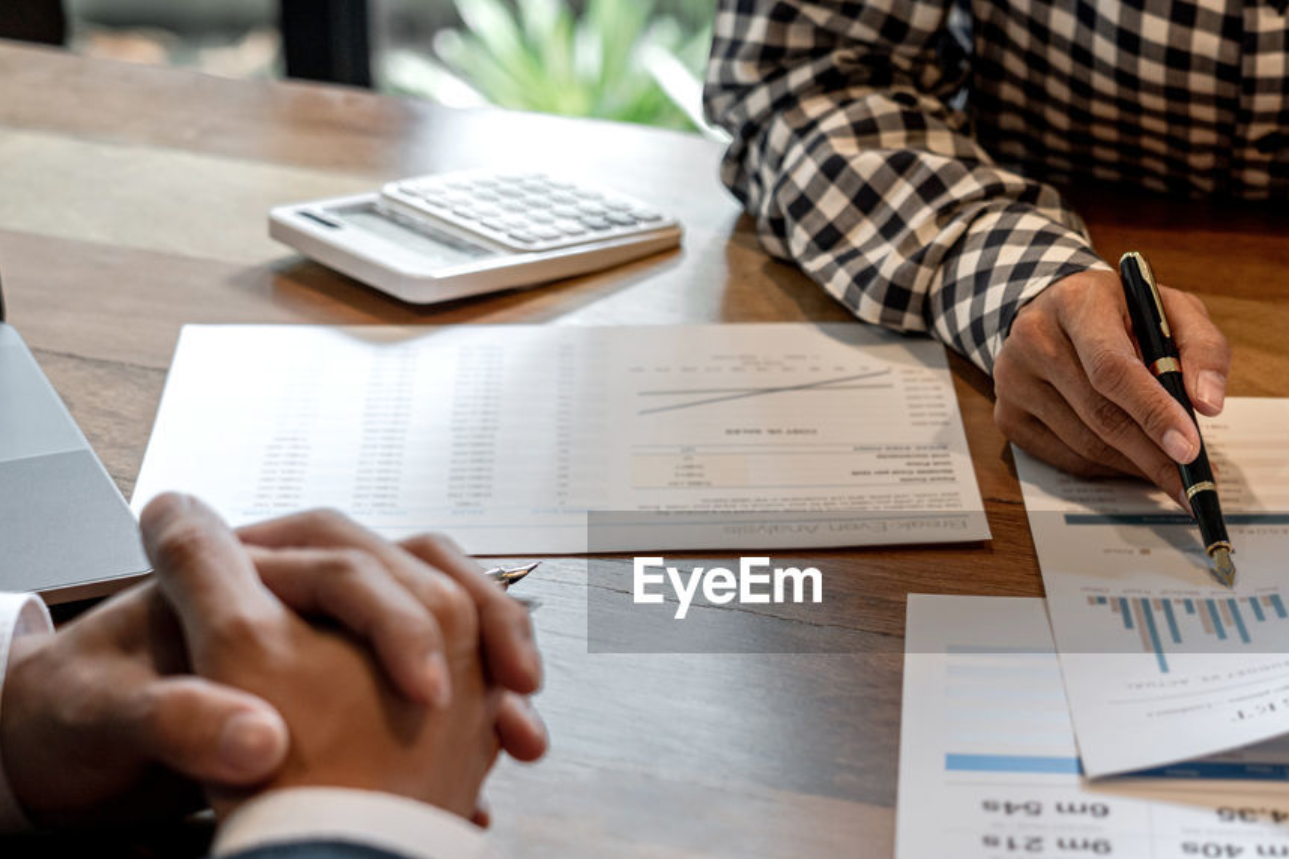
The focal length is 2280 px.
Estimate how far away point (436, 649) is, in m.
0.609
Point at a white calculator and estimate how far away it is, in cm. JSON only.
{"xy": [472, 233], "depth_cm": 94.3}
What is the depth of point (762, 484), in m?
0.796
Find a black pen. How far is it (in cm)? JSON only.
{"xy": [1175, 383], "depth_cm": 79.1}
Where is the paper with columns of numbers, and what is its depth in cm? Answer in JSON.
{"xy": [573, 434], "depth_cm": 81.9}
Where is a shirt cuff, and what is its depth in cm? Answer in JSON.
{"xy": [388, 837], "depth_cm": 57.2}
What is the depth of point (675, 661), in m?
0.708
